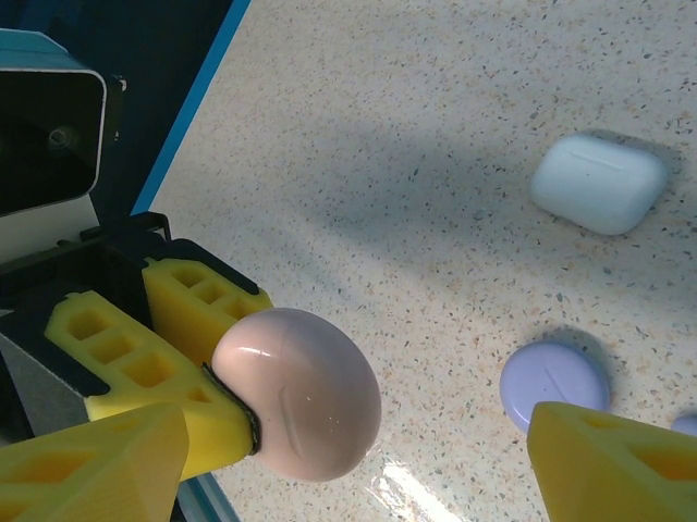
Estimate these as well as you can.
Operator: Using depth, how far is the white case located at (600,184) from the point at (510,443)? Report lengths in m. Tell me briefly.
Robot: I'd say 0.141m.
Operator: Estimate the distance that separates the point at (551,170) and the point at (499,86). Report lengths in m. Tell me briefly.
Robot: Just about 0.092m.
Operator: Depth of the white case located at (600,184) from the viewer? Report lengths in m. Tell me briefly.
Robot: Roughly 0.211m from the viewpoint.
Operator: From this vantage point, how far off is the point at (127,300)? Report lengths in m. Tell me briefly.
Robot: Approximately 0.147m.
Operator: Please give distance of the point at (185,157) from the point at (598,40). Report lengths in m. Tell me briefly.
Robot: Best guess: 0.473m.
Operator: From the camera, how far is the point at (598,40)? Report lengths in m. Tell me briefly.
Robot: The point at (598,40) sits about 0.254m away.
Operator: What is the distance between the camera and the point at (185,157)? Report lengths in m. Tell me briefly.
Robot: About 0.556m.
